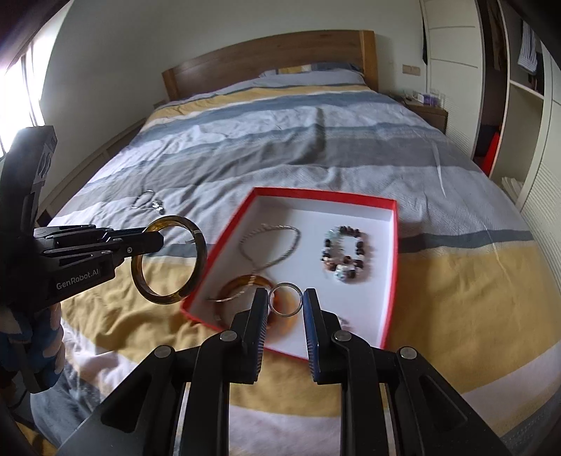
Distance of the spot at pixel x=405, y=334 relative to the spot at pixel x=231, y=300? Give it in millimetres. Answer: Approx. 191 mm
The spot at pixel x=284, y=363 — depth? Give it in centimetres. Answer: Approx. 18.2 cm
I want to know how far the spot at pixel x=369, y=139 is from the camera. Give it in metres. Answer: Approx. 0.459 m
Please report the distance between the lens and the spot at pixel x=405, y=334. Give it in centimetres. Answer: Approx. 17.2 cm
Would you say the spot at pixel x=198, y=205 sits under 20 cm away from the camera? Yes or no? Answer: No
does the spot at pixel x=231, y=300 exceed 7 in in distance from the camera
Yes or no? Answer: Yes
